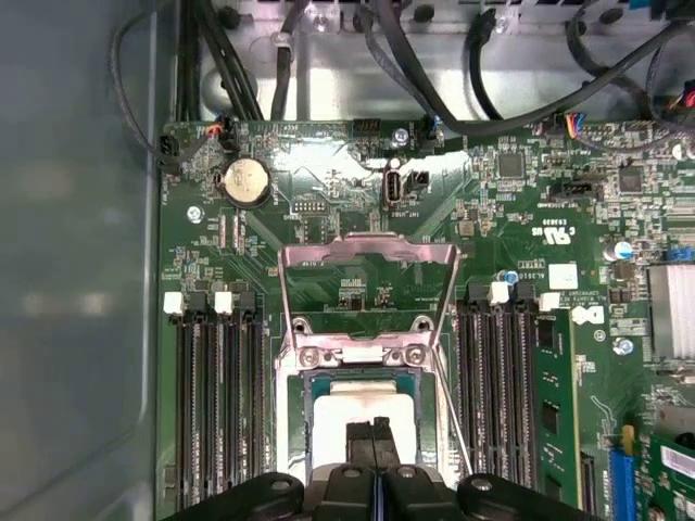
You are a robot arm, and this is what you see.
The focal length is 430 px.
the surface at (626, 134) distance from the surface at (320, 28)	6 in
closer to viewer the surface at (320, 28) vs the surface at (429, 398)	the surface at (429, 398)
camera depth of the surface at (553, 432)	7 in
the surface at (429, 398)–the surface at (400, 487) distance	4 in
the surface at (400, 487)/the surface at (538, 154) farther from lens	the surface at (538, 154)
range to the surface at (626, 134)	8 in
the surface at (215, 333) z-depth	7 in
